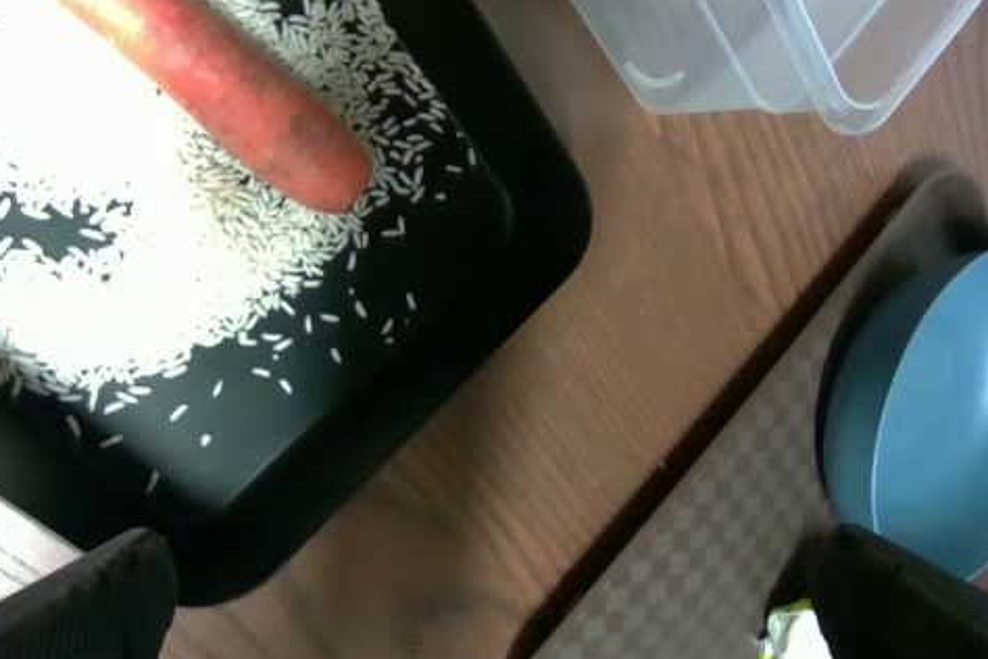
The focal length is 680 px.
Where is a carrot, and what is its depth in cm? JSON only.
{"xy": [199, 84], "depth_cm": 18.4}
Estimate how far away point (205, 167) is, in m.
0.210
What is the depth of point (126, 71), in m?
0.195
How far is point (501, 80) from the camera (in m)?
0.219
